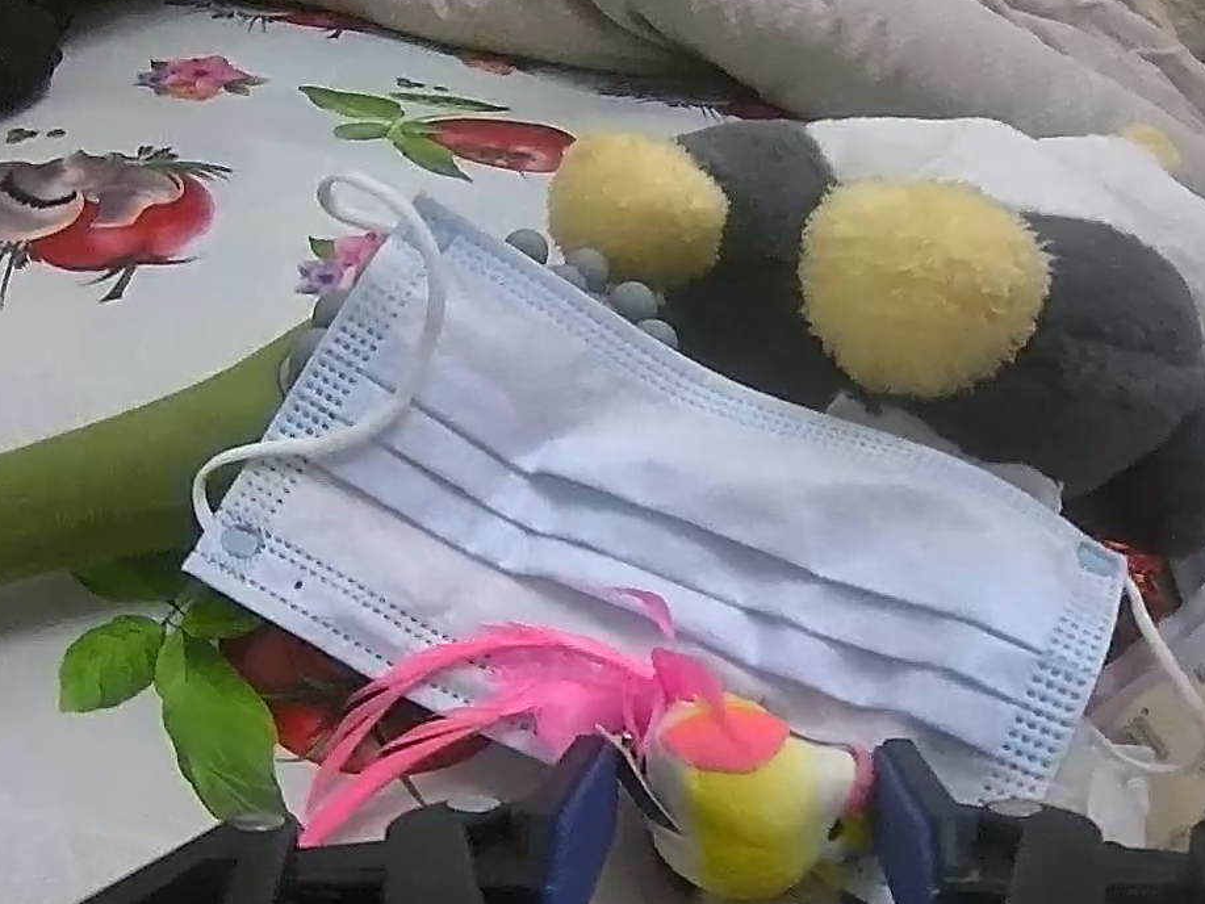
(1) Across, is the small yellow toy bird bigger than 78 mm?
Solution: No.
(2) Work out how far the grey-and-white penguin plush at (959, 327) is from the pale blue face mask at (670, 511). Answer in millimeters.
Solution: 72
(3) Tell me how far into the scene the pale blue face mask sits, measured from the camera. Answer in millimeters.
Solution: 196
